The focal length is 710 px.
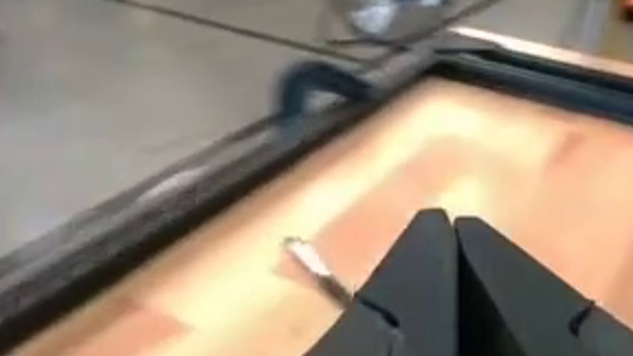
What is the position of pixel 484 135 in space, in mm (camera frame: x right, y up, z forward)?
(130, 33, 536)

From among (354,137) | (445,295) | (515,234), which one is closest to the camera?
(445,295)

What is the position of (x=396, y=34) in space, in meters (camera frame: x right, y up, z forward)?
(0.356, 0.634, 3.078)

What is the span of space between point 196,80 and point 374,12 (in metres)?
0.846

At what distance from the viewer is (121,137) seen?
2.350 m

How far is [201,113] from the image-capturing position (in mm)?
2532

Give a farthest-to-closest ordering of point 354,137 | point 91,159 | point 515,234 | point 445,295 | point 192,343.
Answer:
point 91,159, point 354,137, point 515,234, point 192,343, point 445,295

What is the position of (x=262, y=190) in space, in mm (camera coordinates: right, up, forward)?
(-32, -7, 447)

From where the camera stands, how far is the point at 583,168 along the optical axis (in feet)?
1.622

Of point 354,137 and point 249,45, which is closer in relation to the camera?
point 354,137

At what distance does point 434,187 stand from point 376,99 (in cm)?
12.0

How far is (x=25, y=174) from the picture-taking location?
211.1cm

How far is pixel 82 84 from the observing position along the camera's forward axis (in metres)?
2.711

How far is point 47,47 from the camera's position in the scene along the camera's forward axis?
3.015m

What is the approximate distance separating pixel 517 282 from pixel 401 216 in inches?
13.75

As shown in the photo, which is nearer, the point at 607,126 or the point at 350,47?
the point at 607,126

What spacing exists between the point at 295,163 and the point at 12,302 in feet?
0.669

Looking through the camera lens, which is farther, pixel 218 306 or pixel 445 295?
pixel 218 306

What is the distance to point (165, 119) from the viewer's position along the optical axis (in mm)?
2484

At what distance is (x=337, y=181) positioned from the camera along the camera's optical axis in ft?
1.517

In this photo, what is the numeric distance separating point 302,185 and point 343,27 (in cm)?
293.7

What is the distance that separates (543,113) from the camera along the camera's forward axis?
57.9cm

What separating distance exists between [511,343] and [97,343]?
0.283 m
